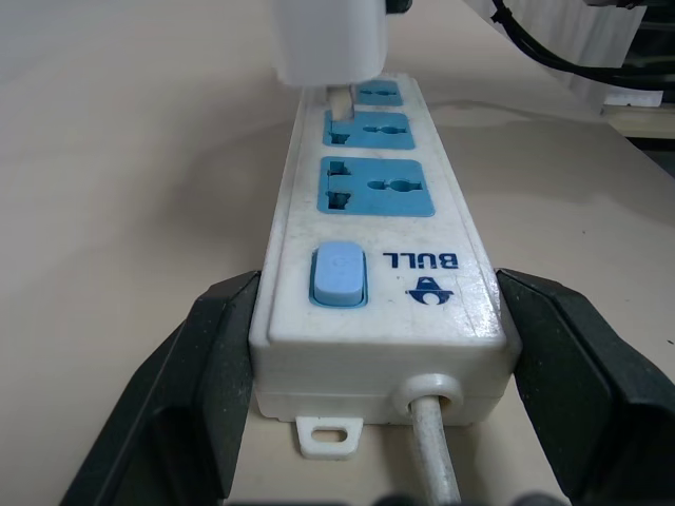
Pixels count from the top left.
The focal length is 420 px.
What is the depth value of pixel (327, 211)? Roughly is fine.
It's about 12 centimetres away.
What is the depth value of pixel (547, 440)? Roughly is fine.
It's about 8 centimetres away.
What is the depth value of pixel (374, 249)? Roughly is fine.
It's about 11 centimetres away.
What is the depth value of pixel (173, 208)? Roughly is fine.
It's about 17 centimetres away.
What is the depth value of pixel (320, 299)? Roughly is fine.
It's about 9 centimetres away.
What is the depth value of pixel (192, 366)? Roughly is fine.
It's about 7 centimetres away.
